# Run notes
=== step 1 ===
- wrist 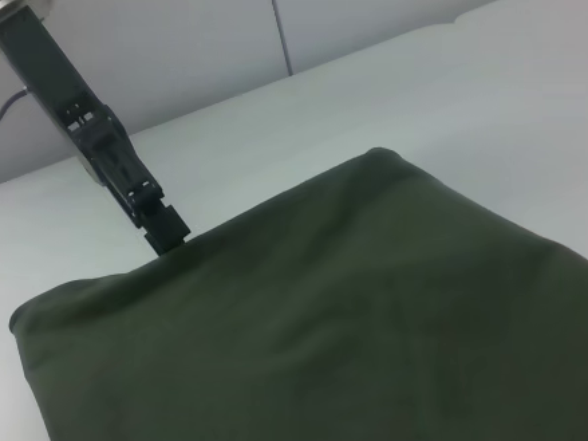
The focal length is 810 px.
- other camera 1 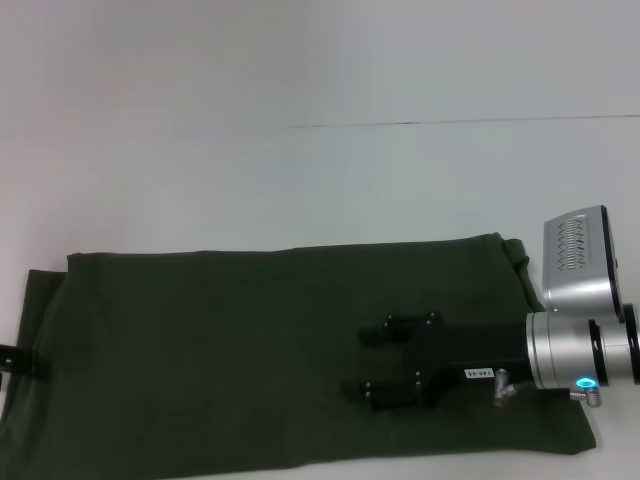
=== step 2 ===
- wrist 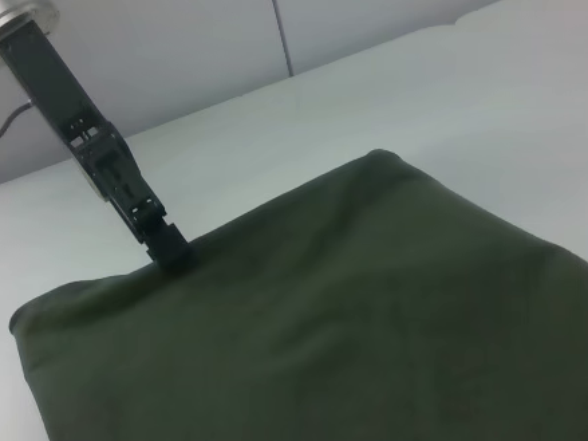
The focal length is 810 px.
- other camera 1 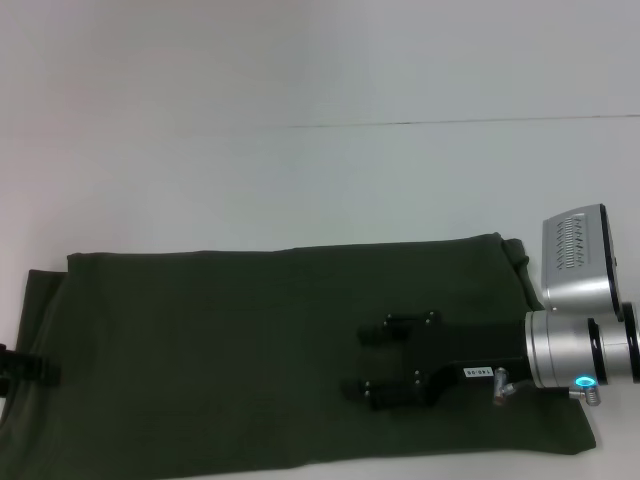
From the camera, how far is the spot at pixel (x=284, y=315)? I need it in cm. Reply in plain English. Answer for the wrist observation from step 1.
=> About 38.3 cm from the camera.
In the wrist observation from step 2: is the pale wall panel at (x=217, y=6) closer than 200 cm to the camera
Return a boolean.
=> true
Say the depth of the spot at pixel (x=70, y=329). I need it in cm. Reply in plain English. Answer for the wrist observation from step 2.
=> Around 42.1 cm.
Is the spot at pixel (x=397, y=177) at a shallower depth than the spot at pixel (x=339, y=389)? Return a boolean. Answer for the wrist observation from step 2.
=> false
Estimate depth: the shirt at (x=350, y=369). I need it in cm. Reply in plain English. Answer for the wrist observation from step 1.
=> It's 34.5 cm away.
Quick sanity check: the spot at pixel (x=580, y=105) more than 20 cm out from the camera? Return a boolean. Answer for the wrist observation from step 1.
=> true
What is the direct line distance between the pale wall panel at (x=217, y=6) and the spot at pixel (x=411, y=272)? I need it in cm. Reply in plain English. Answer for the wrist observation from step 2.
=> It comes to 45.3 cm.
